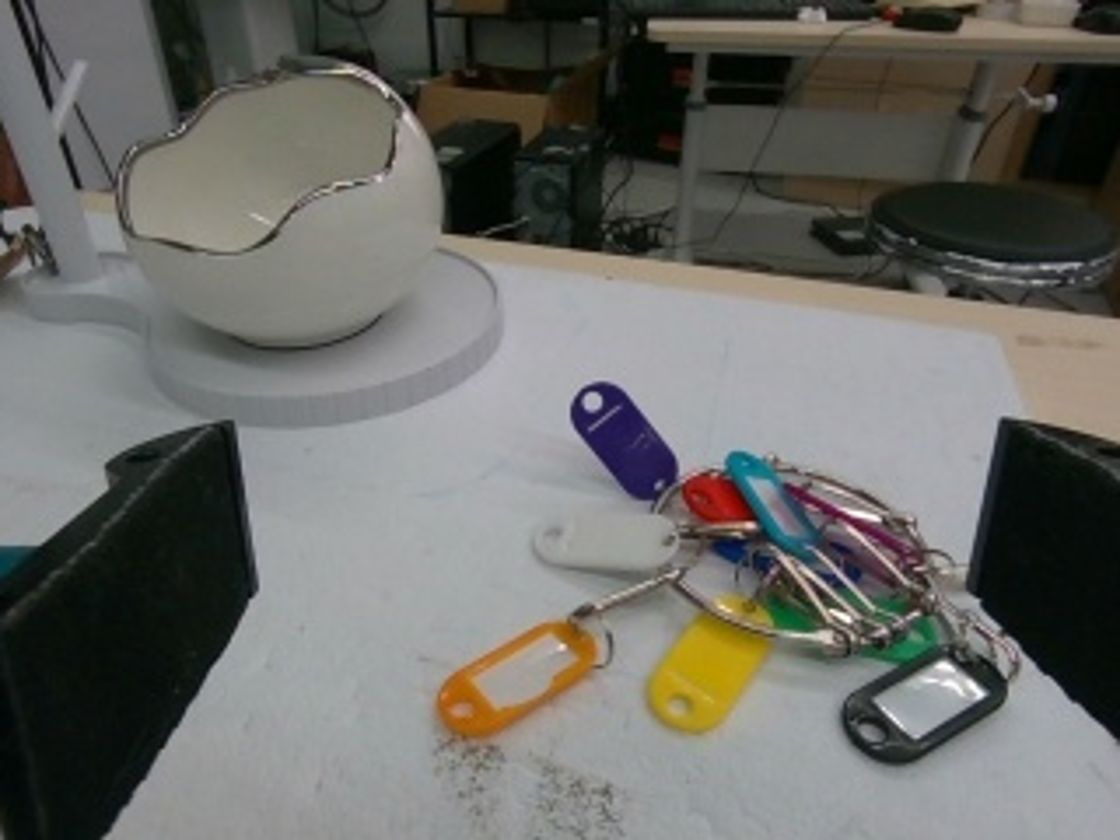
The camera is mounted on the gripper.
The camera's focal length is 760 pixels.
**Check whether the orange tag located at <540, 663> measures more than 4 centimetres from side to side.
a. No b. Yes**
a

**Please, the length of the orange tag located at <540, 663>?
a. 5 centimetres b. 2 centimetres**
a

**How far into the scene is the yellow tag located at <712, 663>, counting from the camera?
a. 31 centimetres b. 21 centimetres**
b

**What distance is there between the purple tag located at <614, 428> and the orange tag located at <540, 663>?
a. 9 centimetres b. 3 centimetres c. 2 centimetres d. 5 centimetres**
a

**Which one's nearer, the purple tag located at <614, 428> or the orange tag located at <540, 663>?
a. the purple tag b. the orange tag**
b

